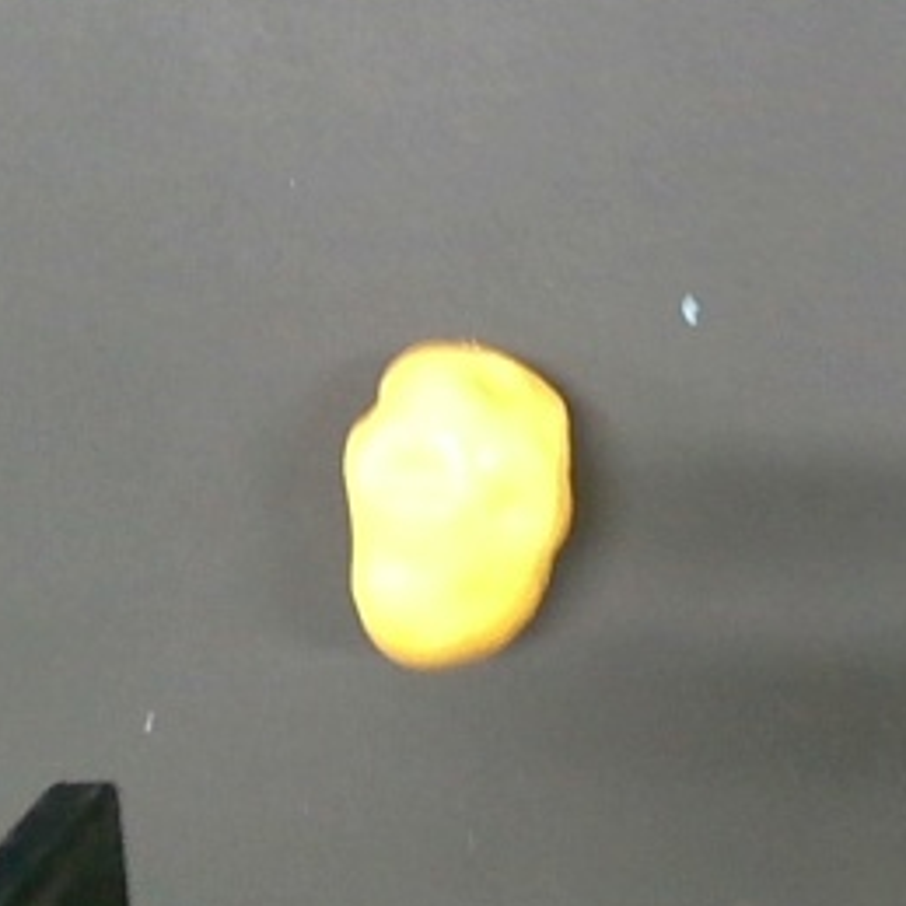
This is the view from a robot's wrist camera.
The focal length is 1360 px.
The longest side of the lumpy yellow potato at (453, 463) is approximately 92 mm.
A grasp on the lumpy yellow potato at (453, 463) requires a jaw opening of about 61 mm.
